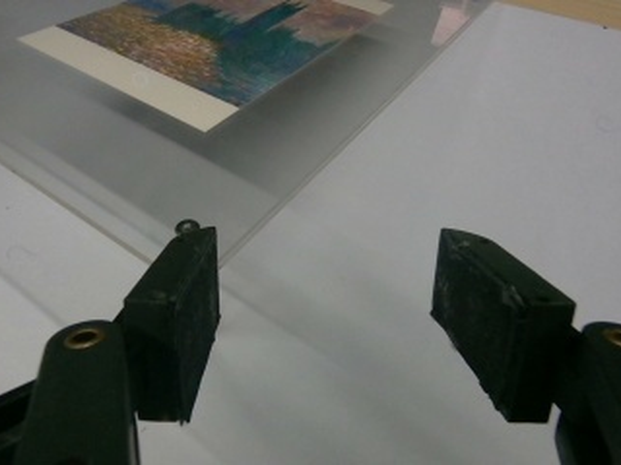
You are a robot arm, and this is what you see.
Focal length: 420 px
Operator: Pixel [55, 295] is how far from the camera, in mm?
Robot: Depth: 192 mm.
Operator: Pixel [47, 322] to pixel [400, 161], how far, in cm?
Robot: It comes to 19.5 cm.
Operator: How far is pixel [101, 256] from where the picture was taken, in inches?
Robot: Looks like 8.0 in.
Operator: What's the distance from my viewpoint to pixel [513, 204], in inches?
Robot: I'd estimate 8.7 in.
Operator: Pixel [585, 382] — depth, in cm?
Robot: Somewhere near 6.6 cm.
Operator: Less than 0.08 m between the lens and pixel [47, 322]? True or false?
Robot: false
